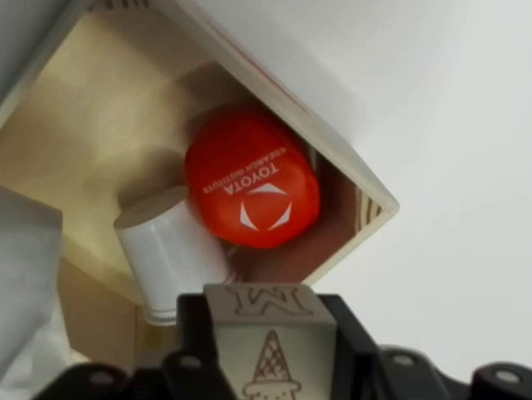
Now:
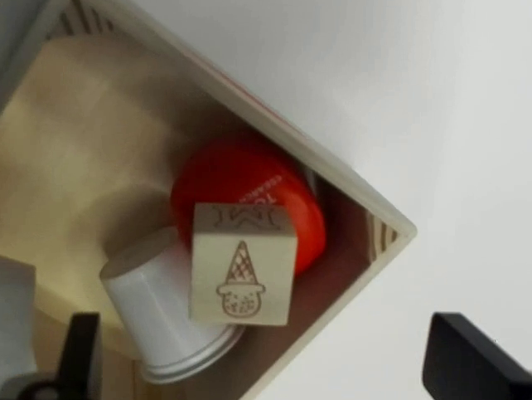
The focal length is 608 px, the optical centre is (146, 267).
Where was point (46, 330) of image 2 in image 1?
[61, 271]
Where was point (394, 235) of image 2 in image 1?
[379, 210]
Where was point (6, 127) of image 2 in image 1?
[40, 82]
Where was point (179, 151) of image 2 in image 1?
[195, 117]
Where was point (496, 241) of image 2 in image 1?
[477, 223]
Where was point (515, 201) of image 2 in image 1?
[498, 187]
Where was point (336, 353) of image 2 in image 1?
hidden
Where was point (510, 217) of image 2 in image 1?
[492, 202]
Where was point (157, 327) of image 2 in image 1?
[162, 275]
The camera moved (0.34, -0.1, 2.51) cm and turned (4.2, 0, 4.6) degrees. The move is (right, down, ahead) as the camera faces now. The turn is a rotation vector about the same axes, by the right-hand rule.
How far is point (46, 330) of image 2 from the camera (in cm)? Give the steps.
Match in image 1: (61, 271)
Lens distortion: small
Without the rotation = (61, 271) rotated by (-4.2, 0, -4.6) degrees = (63, 322)
Parallax in x = 63 - 46 = 17 px
Pixels from centre = 63 - 146 = -83 px
Depth = (focal length * move right - pixels from centre * move ahead) / parallax = (608 * 0.34 - (-83) * 2.51) / 17 = (206.72 - (-208.33)) / 17 = 415.05 / 17 = 24.4 cm
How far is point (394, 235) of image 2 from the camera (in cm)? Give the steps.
Match in image 1: (379, 210)
Lens distortion: small
Without the rotation = (379, 210) rotated by (-4.2, 0, -4.6) degrees = (374, 236)
Parallax in x = 374 - 394 = -20 px
Pixels from centre = 374 - 146 = 228 px
Depth = (focal length * move right - pixels from centre * move ahead) / parallax = (608 * 0.34 - 228 * 2.51) / (-20) = (206.72 - 572.28) / (-20) = -365.56 / (-20) = 18.3 cm
